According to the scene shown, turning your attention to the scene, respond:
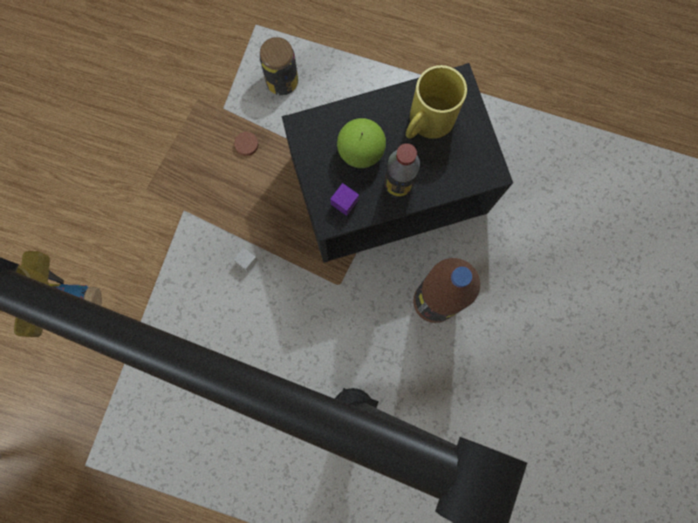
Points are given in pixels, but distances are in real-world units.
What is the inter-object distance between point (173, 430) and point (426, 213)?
658 mm

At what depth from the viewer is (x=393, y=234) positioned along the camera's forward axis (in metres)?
1.316

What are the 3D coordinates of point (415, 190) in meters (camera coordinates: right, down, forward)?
(0.116, -0.123, 1.125)

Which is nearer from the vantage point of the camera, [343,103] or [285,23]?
[343,103]

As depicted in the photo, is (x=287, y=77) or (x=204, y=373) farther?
(x=287, y=77)

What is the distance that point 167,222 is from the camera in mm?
2175

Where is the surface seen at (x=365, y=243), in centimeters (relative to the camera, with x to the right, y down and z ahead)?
(3.3, -3.6, 131.2)

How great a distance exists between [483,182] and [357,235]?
0.981 feet

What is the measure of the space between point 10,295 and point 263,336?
0.592 metres

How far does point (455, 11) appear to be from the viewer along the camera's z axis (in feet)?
7.624

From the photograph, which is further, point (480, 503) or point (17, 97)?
point (17, 97)

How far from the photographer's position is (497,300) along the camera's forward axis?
1.305 metres

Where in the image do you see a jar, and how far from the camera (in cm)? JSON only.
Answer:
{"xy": [278, 65], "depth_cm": 125.9}

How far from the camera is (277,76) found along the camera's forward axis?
1.291 m

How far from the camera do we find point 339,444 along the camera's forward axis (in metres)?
0.603

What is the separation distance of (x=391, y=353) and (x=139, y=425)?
0.509 metres

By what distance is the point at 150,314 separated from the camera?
1.296 m

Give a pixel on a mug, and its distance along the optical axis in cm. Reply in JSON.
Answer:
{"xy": [439, 96], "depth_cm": 114.9}

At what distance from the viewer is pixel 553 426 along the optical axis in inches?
49.58
